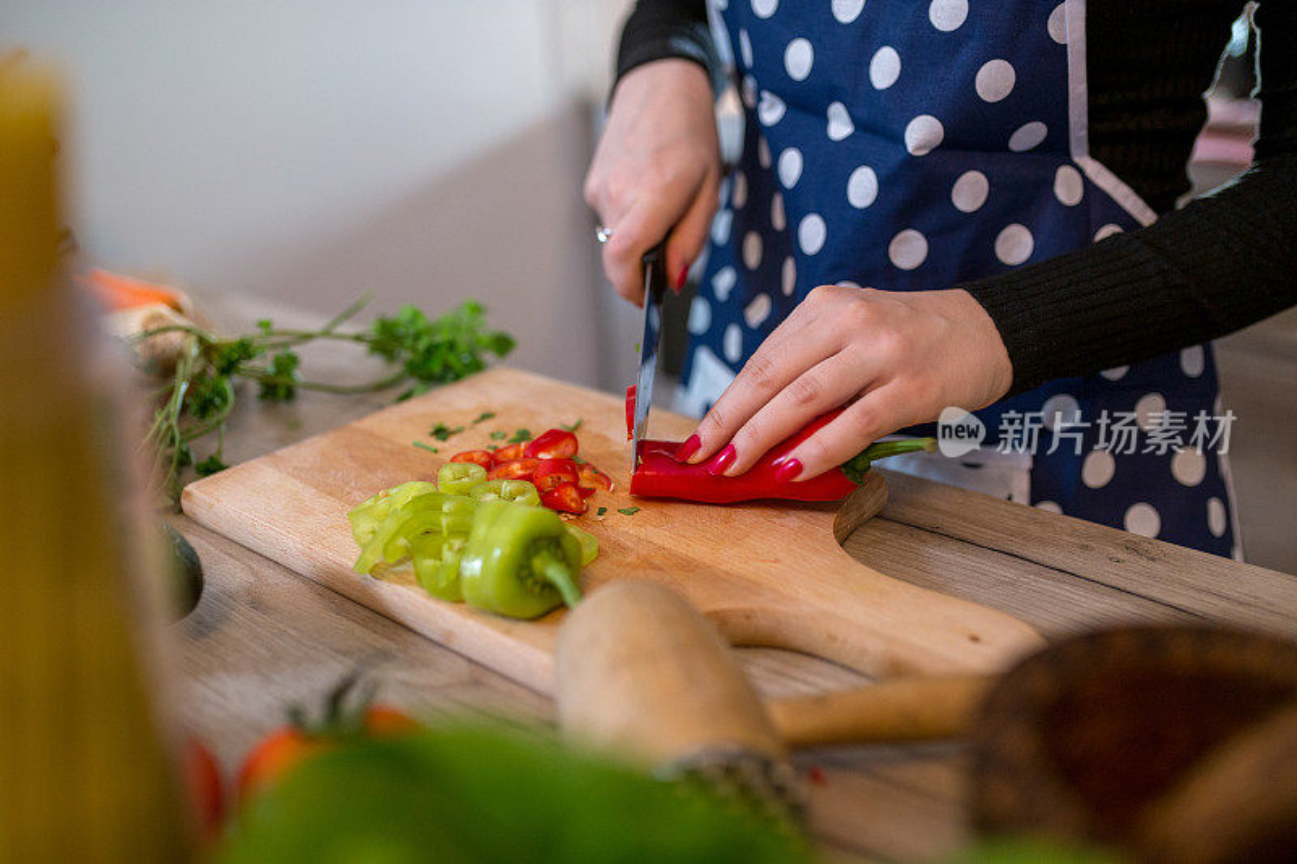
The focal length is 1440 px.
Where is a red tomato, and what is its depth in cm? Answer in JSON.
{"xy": [308, 744], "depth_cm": 45.1}
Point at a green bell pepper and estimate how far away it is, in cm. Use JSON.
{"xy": [519, 561], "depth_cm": 61.1}
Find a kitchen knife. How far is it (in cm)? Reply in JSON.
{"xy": [649, 344], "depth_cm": 77.5}
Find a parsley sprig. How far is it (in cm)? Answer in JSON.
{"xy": [282, 376], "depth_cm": 89.3}
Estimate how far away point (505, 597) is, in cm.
60.8
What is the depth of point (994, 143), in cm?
79.6
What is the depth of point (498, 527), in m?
0.615
